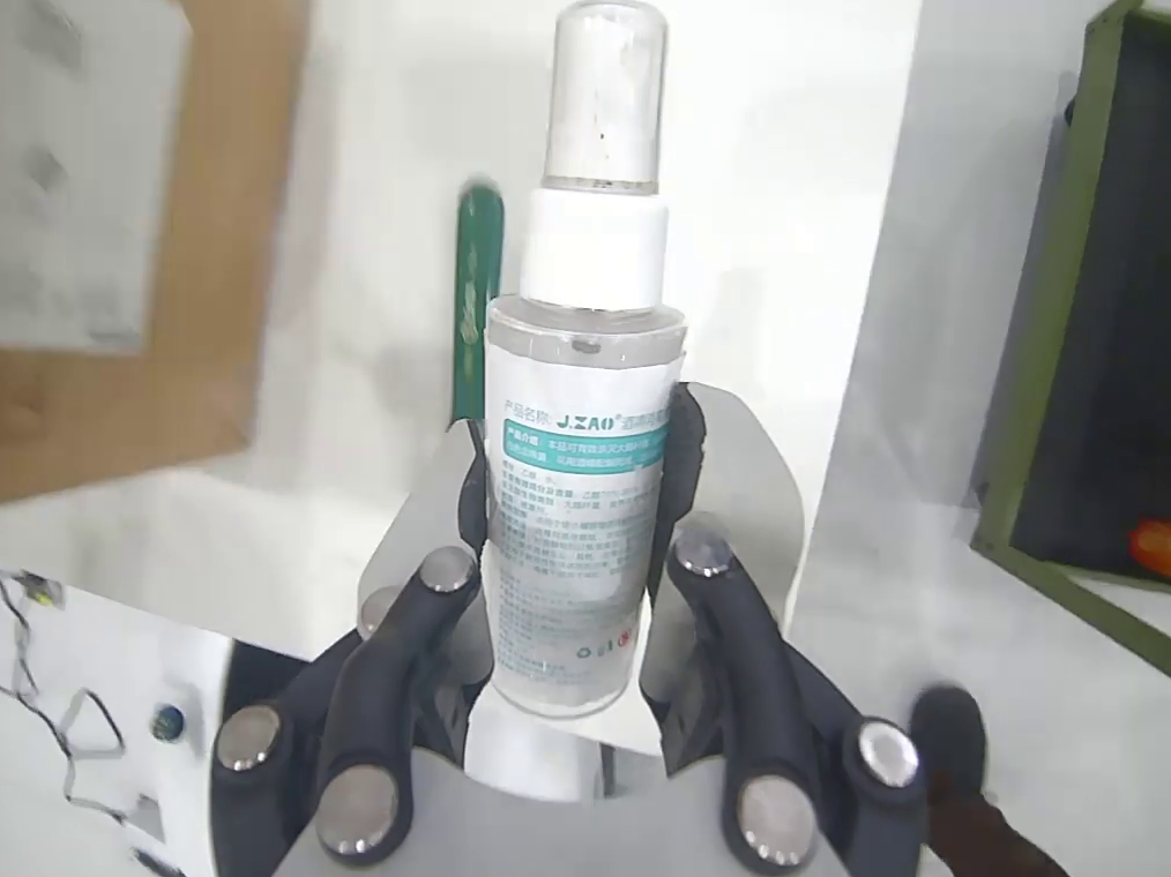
Answer right or left: where is the box near x=86, y=35 relative to the spray bottle in the photo?
left
Which way, closer to the camera or farther from it, must the box near x=86, y=35 be carried to arrive at the spray bottle?
closer
Looking at this image, is the spray bottle narrow enough for a gripper whose fingers open to 6.8 centimetres? Reply YES or NO.
YES.
Judging by the image, which way, down or up, should the box near x=86, y=35 go to reach the spray bottle?
down
